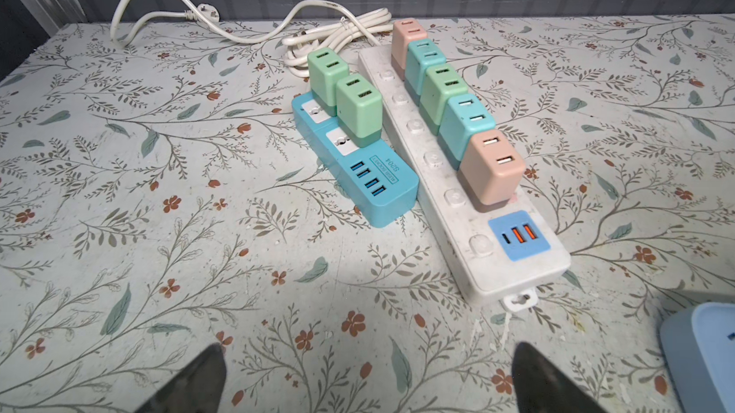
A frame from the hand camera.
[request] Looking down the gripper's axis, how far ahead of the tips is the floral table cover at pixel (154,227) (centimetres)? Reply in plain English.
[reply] The approach-axis offset between the TCP and the floral table cover at pixel (154,227) is 16.1 centimetres.
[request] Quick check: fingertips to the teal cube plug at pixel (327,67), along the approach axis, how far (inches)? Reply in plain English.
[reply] Counting only the direction the gripper points, the teal cube plug at pixel (327,67) is ahead of the jaw tips by 8.7 inches.
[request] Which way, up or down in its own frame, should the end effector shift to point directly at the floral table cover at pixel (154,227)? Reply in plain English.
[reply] To aim directly at the floral table cover at pixel (154,227), the end effector must shift, in its own frame, down.
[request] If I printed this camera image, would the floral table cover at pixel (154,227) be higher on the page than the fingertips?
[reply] Yes.
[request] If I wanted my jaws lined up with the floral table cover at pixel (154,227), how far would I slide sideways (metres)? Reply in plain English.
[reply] Seen from the wrist camera, the floral table cover at pixel (154,227) is offset from the fingertips by 0.185 metres to the left.
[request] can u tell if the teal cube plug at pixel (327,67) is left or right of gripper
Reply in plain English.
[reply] In the photo, the teal cube plug at pixel (327,67) is found to the left of the gripper.
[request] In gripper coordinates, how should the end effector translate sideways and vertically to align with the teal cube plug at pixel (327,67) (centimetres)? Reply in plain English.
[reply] Aligning the claw with the teal cube plug at pixel (327,67) in the tool frame takes 3.2 centimetres to the left and 6.1 centimetres up.
